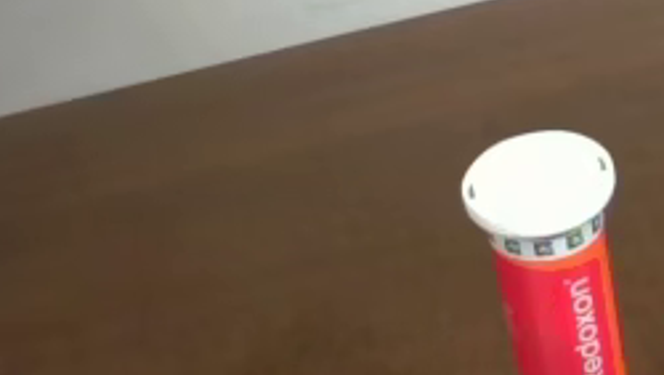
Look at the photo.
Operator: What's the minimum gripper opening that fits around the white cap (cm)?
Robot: 3.2
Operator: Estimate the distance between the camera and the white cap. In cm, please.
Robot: 18.2
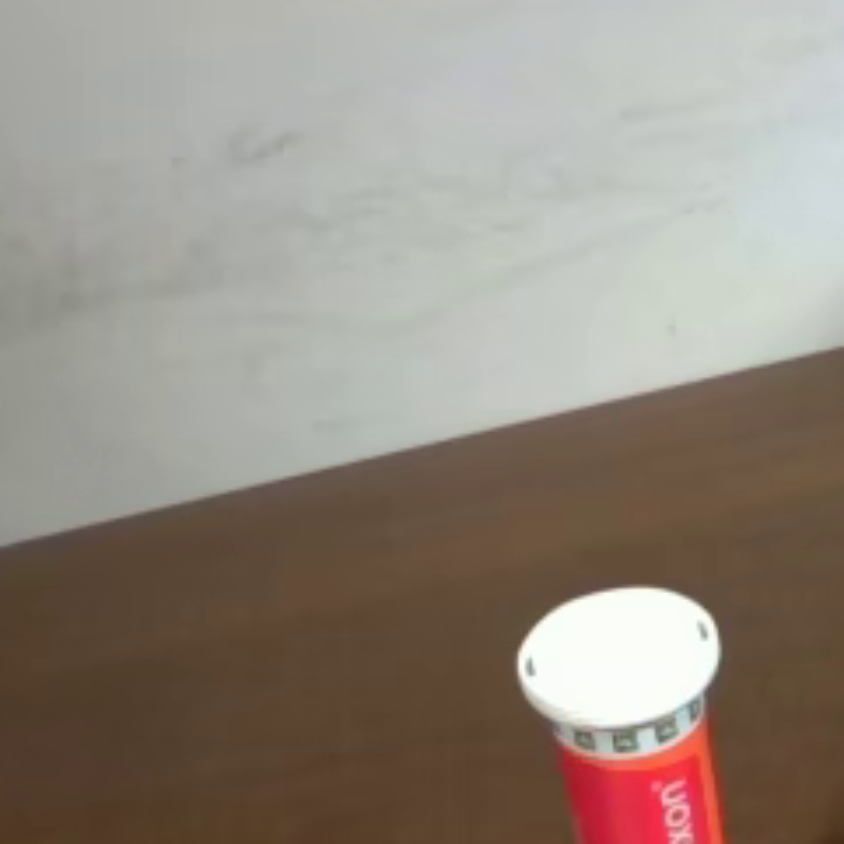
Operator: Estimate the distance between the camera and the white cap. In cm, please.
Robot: 18.1
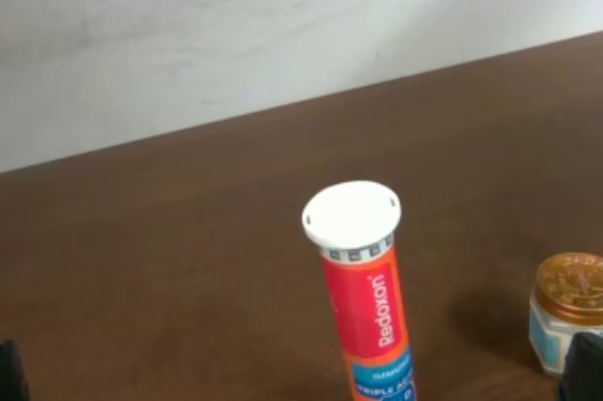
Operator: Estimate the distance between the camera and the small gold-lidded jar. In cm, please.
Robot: 24.0
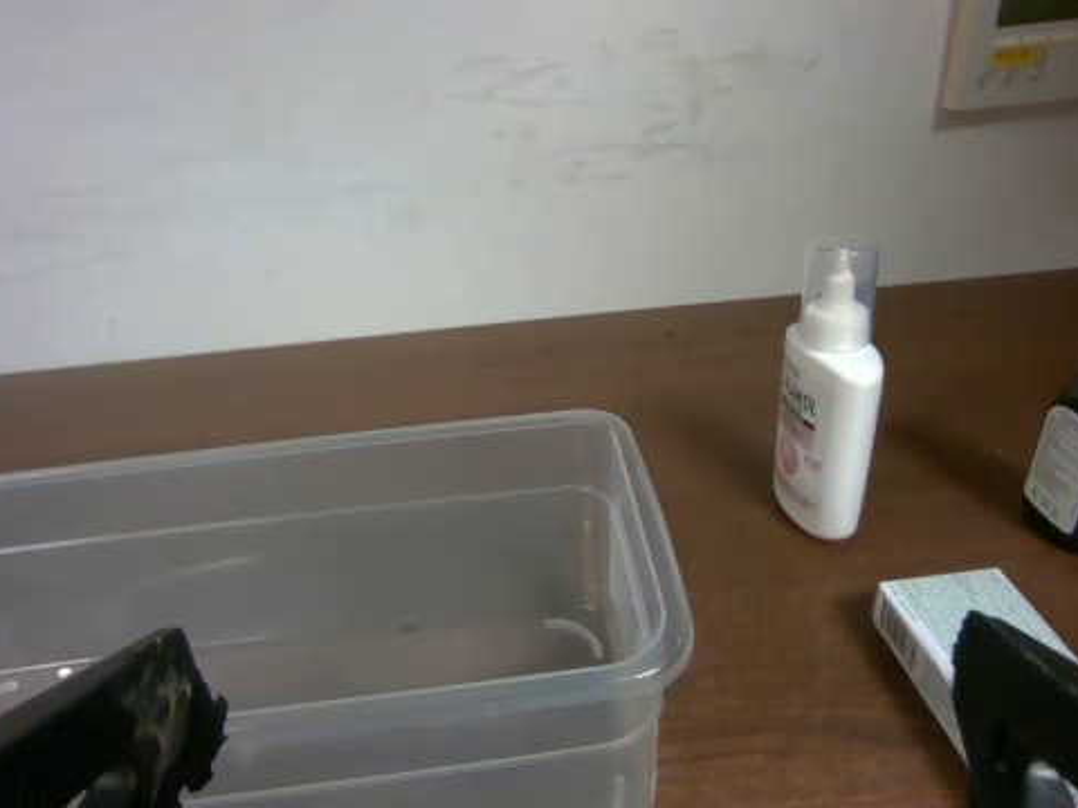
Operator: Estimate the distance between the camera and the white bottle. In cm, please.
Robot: 31.5
